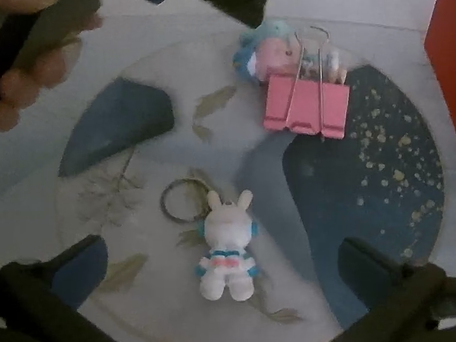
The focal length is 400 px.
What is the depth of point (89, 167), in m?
0.239
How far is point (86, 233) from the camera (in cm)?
21.1
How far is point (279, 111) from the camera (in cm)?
23.8
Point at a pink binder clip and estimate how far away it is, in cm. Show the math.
Position in the image: (301, 105)
Endpoints: (270, 75), (345, 85)
Size in the image = √((345 - 270)² + (85 - 75)²) = 76 px
True size ≈ 4.7 cm
Distance = focal length · true size / size in the image = 400 · 4.7 / 76 = 24.7 cm
